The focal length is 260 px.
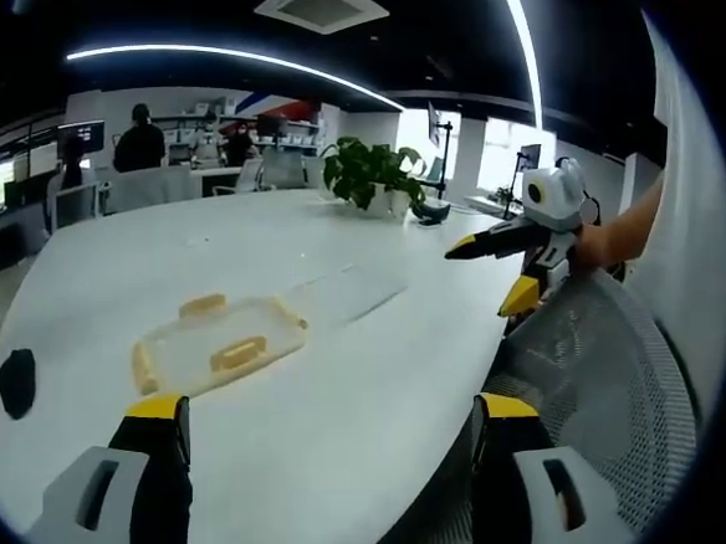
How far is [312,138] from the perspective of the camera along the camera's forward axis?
218.28 inches

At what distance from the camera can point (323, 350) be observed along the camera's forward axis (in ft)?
0.907

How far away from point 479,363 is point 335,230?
1.732 ft

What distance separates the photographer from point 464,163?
5.256m

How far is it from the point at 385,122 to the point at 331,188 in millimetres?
6195

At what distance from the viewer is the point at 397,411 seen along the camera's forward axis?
214 mm

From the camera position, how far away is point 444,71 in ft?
12.655

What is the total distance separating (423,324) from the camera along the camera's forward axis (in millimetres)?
352

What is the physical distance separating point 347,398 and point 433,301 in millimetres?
245

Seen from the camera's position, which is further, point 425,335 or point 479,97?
point 479,97

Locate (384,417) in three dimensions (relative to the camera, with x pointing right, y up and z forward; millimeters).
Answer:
(21, -128, 206)

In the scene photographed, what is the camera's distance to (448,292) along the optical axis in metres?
0.457

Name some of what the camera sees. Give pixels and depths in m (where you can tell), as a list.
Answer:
- potted plant (376, 174): 0.842 m
- white table (139, 261): 0.381 m
- clear plastic container (219, 347)

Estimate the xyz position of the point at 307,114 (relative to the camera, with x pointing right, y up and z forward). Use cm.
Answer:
(-129.4, 388.5, 555.4)

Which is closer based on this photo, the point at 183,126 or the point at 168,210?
the point at 168,210

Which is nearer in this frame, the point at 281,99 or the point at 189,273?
the point at 189,273

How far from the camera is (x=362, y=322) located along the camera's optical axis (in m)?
0.338

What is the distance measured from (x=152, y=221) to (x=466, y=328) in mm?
881
